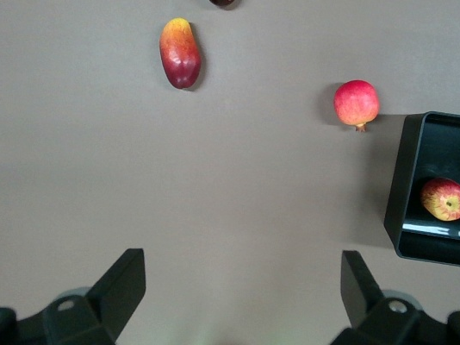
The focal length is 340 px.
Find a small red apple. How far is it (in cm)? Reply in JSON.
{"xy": [445, 198], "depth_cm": 56.1}
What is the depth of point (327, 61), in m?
0.61
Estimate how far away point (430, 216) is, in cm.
63.7
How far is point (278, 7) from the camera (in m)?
0.60
